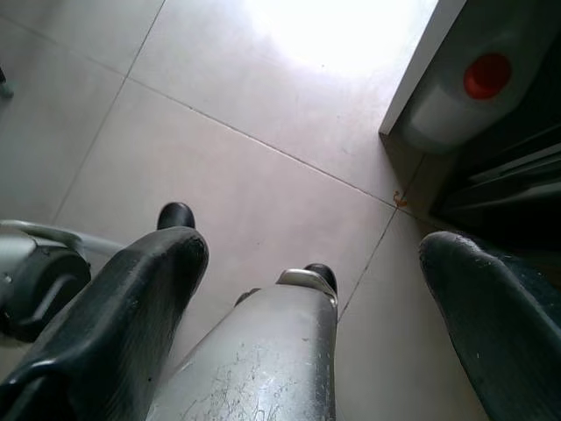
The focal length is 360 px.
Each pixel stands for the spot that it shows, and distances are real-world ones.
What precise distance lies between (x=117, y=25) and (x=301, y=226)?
1.793ft

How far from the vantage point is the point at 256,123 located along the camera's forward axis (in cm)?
67.7

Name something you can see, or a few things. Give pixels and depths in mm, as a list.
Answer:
- red cap (477, 89): 434 mm

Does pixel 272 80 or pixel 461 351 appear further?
pixel 272 80

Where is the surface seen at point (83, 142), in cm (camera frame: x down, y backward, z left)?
(-12.9, -72.0, 40.1)

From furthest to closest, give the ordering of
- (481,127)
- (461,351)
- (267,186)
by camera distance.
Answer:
(267,186) > (481,127) > (461,351)

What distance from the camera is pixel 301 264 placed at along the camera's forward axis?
664 millimetres

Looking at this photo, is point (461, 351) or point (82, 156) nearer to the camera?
point (461, 351)

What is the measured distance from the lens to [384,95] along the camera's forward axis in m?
0.647

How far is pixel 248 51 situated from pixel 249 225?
0.334m

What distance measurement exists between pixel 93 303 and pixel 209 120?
2.167 feet

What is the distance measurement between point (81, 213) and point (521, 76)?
76.3cm

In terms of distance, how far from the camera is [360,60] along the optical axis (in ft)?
2.144

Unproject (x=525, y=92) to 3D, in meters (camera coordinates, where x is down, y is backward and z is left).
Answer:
(-0.131, -0.410, -0.283)

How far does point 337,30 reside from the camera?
0.659m

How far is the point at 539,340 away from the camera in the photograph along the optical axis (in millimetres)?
60

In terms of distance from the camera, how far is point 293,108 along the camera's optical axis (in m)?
0.670

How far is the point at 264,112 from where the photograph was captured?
2.216 ft
